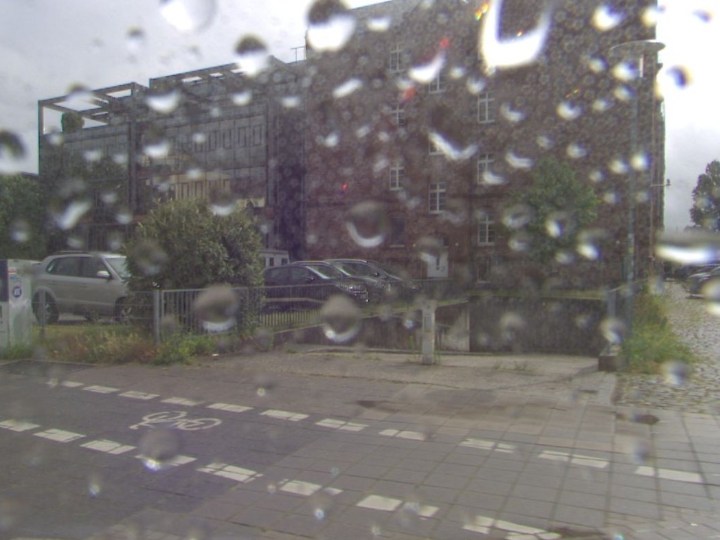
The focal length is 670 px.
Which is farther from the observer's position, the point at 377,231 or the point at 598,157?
the point at 377,231

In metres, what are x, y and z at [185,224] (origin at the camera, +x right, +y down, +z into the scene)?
(-3.28, -0.83, 12.34)

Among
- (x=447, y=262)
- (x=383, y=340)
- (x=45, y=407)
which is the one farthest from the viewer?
(x=447, y=262)

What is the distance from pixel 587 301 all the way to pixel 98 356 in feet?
84.1

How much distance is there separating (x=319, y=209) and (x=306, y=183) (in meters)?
2.10

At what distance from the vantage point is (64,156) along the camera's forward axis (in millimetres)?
59935

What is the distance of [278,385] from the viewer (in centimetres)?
872

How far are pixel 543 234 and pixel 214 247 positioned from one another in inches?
1039

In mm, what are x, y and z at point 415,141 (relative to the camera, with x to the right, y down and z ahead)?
(3639, -8255, 46303)

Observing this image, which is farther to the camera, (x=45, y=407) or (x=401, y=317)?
(x=401, y=317)

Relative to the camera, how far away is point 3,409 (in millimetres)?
7050

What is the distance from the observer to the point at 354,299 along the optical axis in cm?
1754

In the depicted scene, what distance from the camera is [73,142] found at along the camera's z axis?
5976 centimetres

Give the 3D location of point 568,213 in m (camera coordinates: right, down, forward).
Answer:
(10.56, -2.80, 36.60)

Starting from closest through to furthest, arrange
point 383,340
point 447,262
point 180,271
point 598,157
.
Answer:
point 180,271
point 383,340
point 598,157
point 447,262

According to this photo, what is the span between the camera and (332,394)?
8270mm

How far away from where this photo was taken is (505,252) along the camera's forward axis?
44522 mm

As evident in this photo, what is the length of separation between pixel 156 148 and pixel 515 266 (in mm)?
30797

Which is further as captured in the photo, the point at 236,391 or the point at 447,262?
the point at 447,262

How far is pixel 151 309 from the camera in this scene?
39.9 ft

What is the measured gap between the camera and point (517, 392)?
8.54 m

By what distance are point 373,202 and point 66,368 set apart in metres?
39.1

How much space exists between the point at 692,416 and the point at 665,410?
335 millimetres
